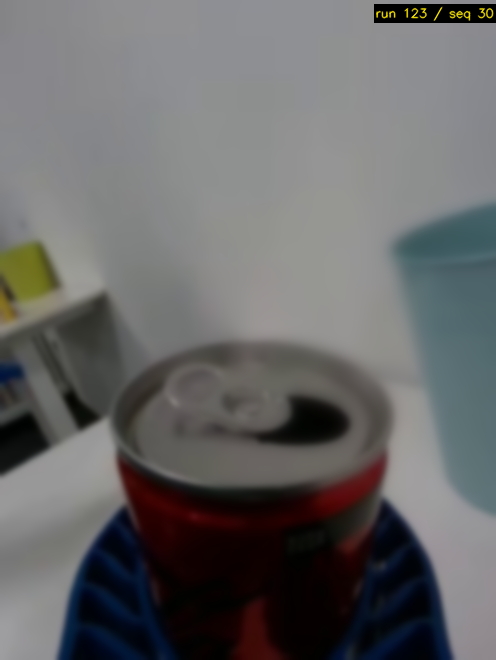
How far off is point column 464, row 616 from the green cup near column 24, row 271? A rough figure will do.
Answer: 205 centimetres
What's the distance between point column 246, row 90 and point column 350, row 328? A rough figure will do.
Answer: 35 centimetres
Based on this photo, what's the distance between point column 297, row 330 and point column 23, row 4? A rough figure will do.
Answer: 101 centimetres
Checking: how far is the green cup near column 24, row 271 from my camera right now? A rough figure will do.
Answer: 199 centimetres
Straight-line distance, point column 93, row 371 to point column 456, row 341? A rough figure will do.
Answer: 223 centimetres
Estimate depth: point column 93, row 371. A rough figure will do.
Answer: 235 centimetres
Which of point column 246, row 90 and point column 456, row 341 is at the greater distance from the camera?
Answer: point column 246, row 90
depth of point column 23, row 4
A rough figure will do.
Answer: 109 centimetres
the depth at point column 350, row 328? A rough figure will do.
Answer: 67 centimetres
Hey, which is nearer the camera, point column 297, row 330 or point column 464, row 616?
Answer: point column 464, row 616
